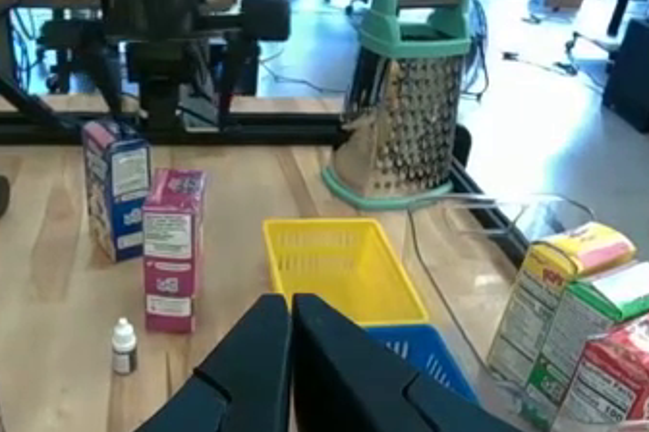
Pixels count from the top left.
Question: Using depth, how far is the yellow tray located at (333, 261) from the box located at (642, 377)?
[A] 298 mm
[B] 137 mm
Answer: [A]

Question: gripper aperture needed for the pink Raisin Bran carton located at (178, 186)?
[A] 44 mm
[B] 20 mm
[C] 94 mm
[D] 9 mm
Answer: [A]

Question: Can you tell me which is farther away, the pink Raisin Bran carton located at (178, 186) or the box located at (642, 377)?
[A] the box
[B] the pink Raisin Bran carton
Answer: [B]

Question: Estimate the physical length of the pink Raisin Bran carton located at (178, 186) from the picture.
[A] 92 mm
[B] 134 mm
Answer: [B]

